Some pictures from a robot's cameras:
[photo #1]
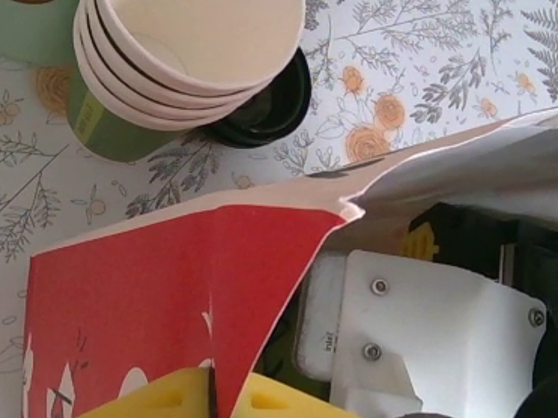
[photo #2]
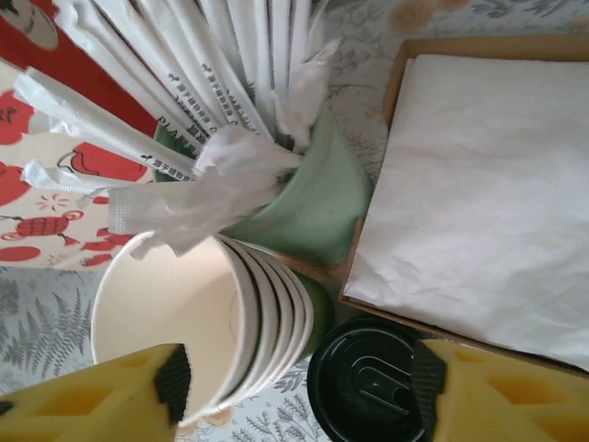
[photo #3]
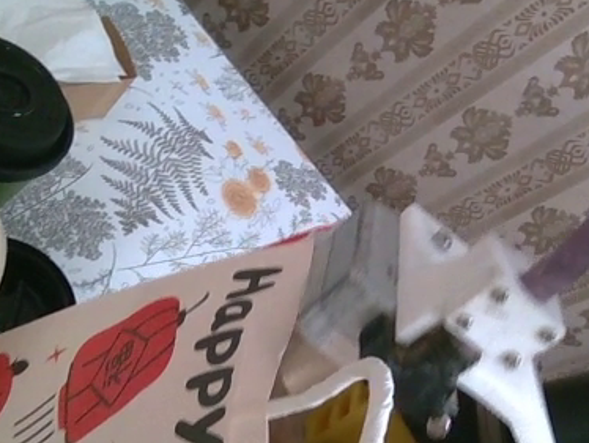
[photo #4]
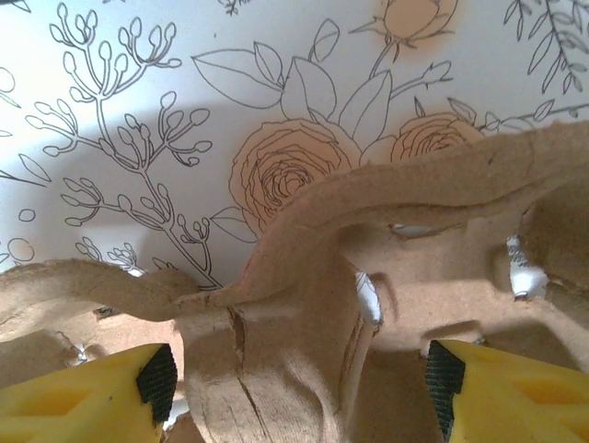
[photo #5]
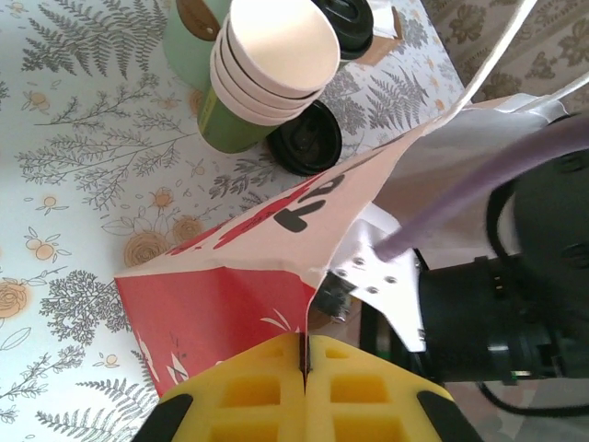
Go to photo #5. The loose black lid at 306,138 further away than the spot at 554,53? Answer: No.
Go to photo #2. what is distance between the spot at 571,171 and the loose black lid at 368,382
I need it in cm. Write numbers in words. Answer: Twenty centimetres.
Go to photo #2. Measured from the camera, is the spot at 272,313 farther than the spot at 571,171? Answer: No.
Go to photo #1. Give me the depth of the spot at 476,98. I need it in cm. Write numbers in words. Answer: Fifty-one centimetres.
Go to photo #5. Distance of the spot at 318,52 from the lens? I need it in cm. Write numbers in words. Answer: Twenty-seven centimetres.
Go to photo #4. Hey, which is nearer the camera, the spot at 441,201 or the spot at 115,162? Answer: The spot at 441,201.
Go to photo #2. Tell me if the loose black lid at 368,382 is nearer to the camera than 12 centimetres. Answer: No.
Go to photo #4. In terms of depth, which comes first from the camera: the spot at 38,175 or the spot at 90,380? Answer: The spot at 90,380.
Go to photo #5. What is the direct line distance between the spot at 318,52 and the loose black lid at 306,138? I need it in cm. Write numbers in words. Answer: Fifteen centimetres.
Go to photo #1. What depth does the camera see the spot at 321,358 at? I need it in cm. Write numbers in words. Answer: Eighteen centimetres.
